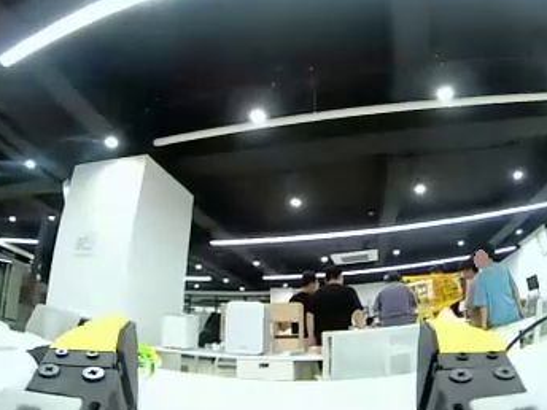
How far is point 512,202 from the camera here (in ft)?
16.051

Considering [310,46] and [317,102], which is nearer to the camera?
[310,46]

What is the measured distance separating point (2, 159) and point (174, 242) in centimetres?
274.9

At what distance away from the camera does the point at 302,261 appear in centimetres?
641.6

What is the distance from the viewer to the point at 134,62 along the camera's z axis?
255.5 centimetres

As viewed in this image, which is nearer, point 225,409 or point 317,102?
point 225,409

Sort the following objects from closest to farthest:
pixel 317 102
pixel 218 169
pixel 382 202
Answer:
pixel 317 102 → pixel 218 169 → pixel 382 202

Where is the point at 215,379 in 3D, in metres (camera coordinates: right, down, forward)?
(-0.178, 0.550, 0.943)

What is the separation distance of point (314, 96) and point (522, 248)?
6.546 metres

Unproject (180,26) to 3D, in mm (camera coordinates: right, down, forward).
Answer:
(-729, -1364, 2261)

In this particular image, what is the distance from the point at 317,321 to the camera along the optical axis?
3.242m

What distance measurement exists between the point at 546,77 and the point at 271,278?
216.32 inches

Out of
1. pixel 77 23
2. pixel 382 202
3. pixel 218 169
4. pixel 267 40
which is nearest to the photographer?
pixel 77 23

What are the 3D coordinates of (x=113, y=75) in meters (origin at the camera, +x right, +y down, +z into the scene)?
(-1.467, -1.142, 2.648)

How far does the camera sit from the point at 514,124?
3.049 meters

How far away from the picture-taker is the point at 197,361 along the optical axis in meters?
3.482

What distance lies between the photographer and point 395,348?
4.314 ft

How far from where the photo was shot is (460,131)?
321.6 centimetres

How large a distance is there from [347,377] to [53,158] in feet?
12.965

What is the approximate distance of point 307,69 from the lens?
2.696 metres

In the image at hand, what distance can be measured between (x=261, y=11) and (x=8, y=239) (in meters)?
6.507

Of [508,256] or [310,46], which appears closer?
[310,46]

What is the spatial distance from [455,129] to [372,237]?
2793 mm
